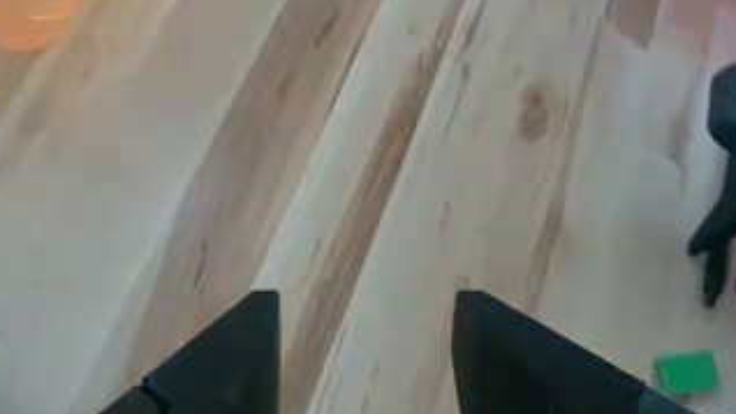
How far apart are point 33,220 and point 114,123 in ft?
0.175

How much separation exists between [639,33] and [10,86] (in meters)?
0.389

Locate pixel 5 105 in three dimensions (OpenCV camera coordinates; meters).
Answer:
(-0.143, -0.040, 0.284)

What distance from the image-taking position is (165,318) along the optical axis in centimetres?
29.4

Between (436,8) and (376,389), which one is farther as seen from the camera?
(436,8)

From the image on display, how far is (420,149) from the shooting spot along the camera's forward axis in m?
0.383

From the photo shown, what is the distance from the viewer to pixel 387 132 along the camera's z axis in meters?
0.375

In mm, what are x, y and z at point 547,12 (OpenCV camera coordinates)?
(107, -118, 461)

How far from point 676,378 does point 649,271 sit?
0.060 metres

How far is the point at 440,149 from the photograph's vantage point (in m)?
0.390

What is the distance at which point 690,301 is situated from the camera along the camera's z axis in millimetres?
454

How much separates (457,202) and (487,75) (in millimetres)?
82

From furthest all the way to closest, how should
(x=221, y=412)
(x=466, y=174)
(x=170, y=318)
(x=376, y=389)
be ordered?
(x=466, y=174) > (x=376, y=389) > (x=170, y=318) > (x=221, y=412)

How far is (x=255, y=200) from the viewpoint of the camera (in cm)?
32.8

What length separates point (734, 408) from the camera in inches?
17.65

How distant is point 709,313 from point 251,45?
12.29 inches

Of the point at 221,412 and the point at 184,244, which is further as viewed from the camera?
the point at 184,244

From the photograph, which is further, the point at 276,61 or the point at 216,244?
the point at 276,61

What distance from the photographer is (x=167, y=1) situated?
1.089 feet

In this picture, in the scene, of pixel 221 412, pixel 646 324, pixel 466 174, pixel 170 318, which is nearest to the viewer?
pixel 221 412

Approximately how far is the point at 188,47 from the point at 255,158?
0.058m

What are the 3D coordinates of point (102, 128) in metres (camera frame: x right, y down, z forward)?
(-0.110, -0.033, 0.302)

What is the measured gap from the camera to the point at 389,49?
0.391 m
